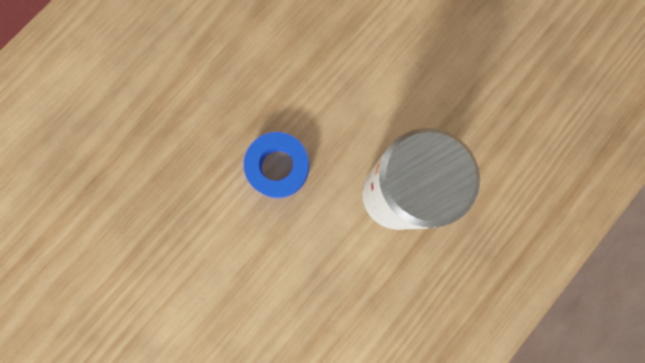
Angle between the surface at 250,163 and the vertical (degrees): 90
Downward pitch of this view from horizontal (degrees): 82
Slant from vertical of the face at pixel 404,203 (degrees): 89
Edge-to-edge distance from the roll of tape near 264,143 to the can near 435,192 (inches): 2.1
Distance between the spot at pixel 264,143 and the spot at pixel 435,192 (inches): 6.8
